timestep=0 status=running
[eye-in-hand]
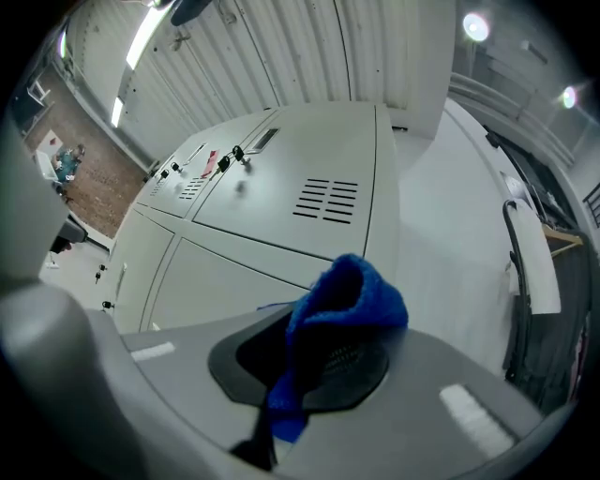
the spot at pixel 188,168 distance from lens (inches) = 12.6
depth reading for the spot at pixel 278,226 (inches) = 6.3
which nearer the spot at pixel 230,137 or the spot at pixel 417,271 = spot at pixel 230,137
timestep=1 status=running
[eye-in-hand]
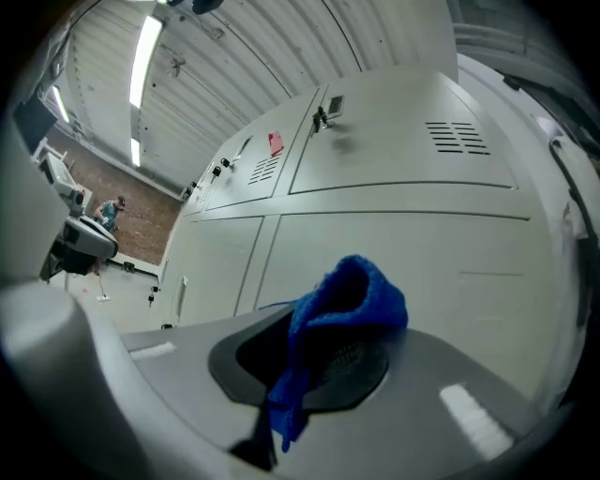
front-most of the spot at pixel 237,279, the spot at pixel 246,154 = spot at pixel 237,279
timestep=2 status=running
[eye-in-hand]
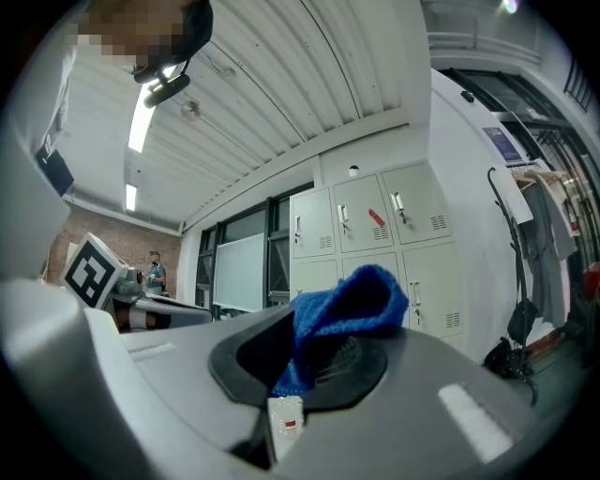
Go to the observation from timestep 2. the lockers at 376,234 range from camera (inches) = 25.3
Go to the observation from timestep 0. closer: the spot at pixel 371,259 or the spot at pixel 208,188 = spot at pixel 371,259
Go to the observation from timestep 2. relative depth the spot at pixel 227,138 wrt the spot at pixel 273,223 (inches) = -28.8
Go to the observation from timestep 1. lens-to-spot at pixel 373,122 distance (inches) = 6.0
